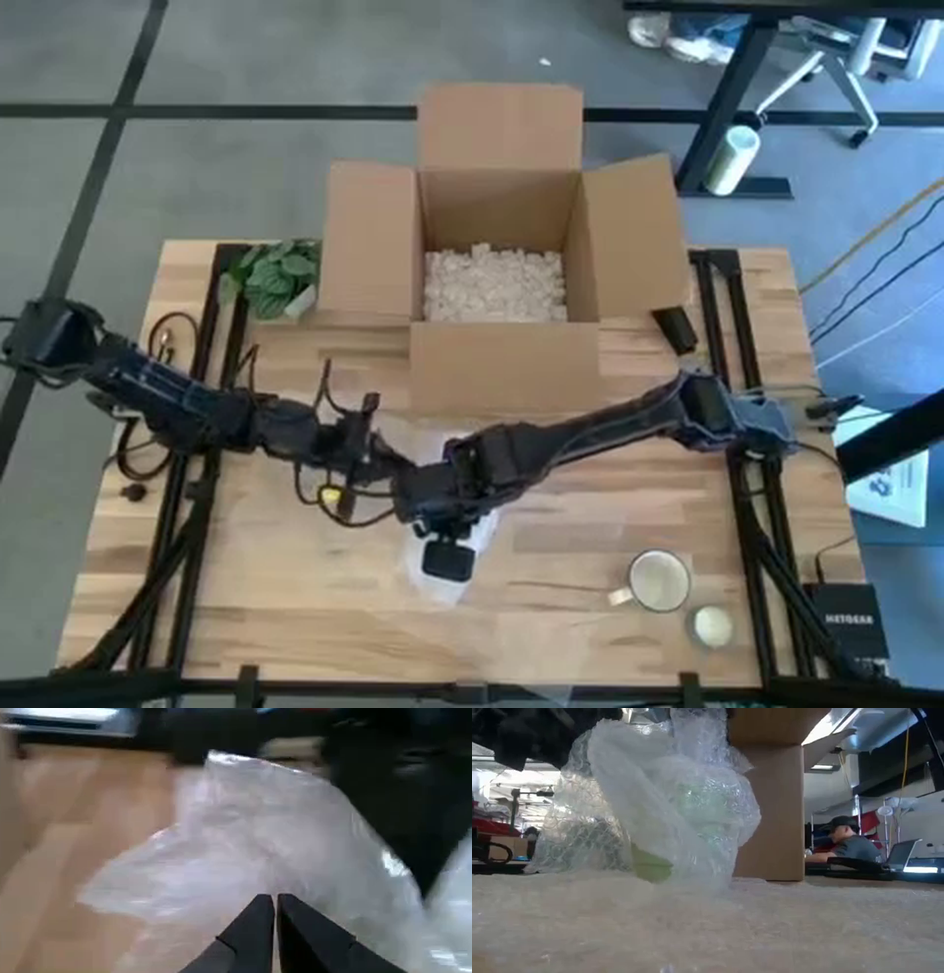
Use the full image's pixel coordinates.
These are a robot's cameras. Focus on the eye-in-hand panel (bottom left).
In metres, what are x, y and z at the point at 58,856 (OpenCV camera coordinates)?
(-0.168, 0.015, 0.354)

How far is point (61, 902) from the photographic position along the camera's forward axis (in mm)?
305

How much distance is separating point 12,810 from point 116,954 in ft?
0.535

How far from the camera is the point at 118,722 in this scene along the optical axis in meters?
0.616

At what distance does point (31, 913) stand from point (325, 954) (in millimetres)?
288

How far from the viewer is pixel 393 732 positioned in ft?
0.434

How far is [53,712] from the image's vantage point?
2.067 ft

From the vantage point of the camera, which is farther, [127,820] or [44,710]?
[44,710]

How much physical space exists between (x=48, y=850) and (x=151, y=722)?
0.934 feet

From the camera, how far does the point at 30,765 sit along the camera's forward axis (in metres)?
0.510

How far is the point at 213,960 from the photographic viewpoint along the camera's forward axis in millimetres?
65

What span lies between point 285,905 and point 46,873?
30.1cm

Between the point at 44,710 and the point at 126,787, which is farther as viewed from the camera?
the point at 44,710

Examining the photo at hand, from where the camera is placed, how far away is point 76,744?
0.580 m

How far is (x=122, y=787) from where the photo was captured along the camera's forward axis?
18.97 inches

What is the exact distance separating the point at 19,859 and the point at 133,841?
0.103 meters

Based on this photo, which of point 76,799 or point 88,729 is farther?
point 88,729

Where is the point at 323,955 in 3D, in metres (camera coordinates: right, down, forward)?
(0.016, 0.021, 0.068)

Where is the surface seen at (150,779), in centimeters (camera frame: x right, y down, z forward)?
(-11.6, -8.3, 50.9)

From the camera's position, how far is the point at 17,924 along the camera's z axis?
28.1cm

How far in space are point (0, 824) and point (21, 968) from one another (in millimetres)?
121

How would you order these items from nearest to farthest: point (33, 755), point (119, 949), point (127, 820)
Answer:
point (119, 949)
point (127, 820)
point (33, 755)

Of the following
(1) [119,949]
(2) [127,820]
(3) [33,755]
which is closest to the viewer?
(1) [119,949]
